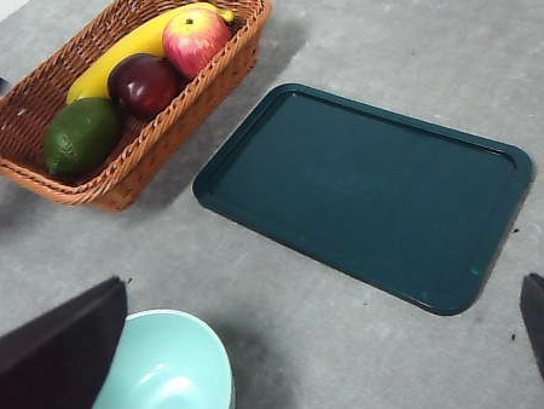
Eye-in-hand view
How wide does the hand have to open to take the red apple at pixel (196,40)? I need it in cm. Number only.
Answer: 6.7
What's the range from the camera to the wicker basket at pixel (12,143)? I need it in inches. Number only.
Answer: 21.5
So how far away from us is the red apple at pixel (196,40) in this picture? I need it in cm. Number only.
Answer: 53.5
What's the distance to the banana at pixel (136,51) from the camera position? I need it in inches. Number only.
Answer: 22.8
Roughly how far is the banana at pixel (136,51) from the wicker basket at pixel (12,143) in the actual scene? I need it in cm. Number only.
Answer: 15.2
